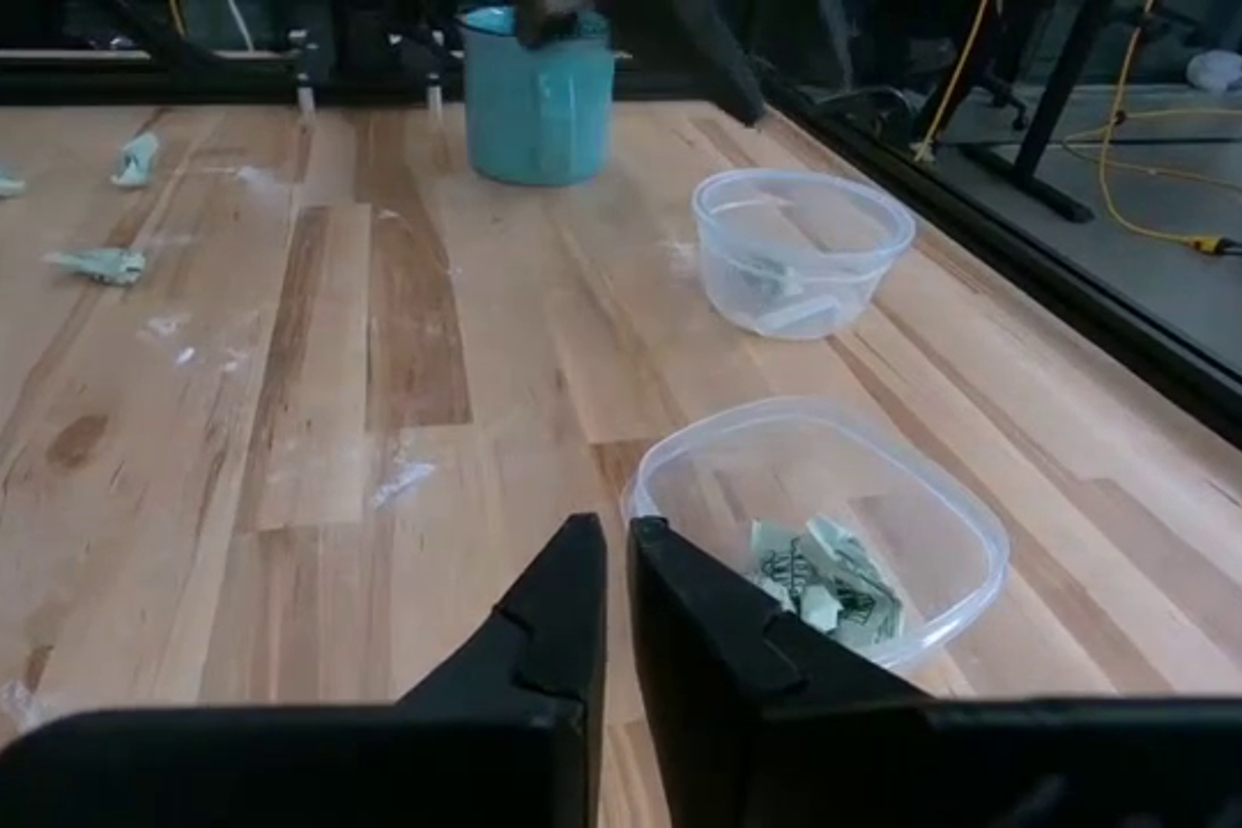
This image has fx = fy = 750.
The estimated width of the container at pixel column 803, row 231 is 85 mm.
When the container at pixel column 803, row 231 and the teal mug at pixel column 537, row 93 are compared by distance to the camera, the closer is the container.
